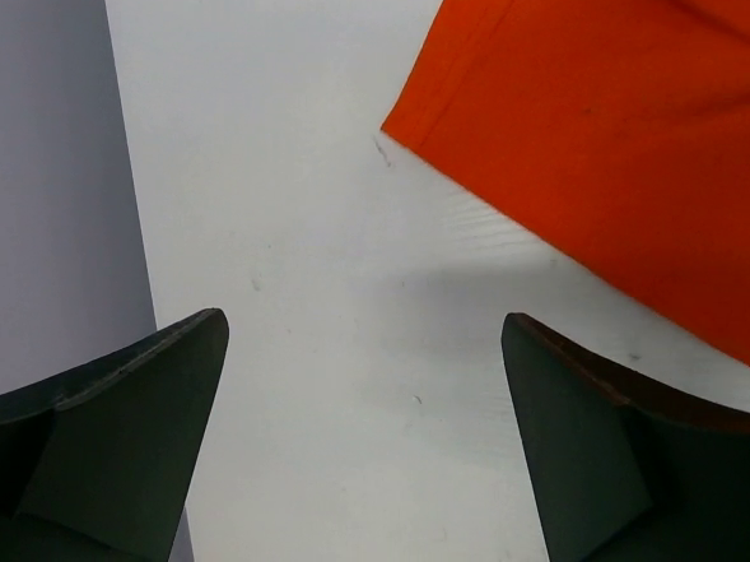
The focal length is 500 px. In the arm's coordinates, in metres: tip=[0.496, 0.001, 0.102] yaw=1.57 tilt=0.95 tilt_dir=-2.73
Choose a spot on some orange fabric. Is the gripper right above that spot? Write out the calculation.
Orange fabric: at (614, 108)
Where the gripper would land: (454, 297)
Error right in the picture ≈ 0.063 m
Error up in the picture ≈ 0.070 m
Picture right, in the arm's axes = (cos(yaw), sin(yaw)) = (cos(1.57), sin(1.57)) = (0.001, 1.000)
Picture up, in the arm's axes = (-sin(yaw), cos(yaw)) = (-1.000, 0.001)
Move = error right × picture right + error up × picture up = 0.063 × (0.001, 1.000) + 0.070 × (-1.000, 0.001) = (-0.070, 0.063) m
Goal = tip + move = (0.496, 0.001) + (-0.070, 0.063) = (0.426, 0.064) m
Distance to move = √((-0.070)² + 0.063²) = 0.094 m
Lined up (within 0.02 m)? 0.094 ≥ 0.02, so no
